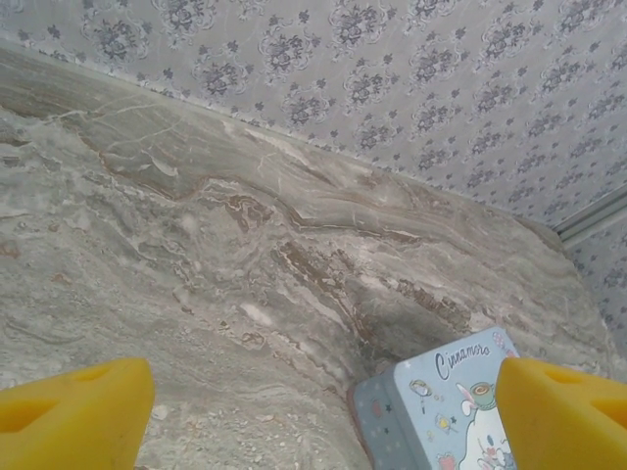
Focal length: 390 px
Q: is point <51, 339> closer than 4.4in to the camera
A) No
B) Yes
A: A
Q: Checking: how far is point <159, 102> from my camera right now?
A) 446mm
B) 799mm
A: A
